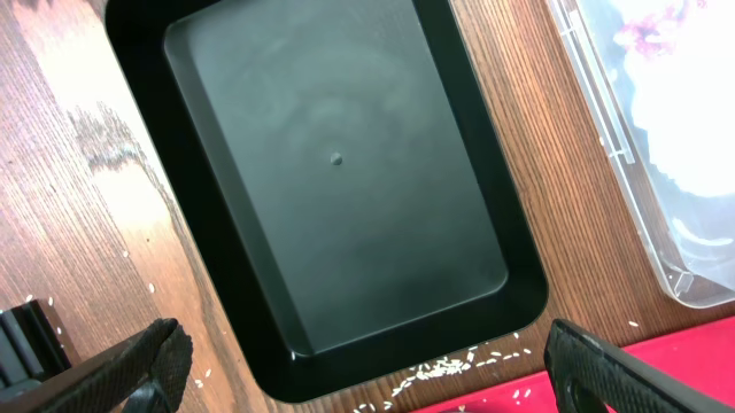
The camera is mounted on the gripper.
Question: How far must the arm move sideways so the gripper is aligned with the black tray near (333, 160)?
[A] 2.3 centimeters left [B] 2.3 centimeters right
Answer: [A]

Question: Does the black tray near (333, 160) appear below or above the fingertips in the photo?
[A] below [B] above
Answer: [B]

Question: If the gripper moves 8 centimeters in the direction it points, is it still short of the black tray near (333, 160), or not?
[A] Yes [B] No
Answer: [A]

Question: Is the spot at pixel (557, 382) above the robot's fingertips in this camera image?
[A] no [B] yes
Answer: [A]

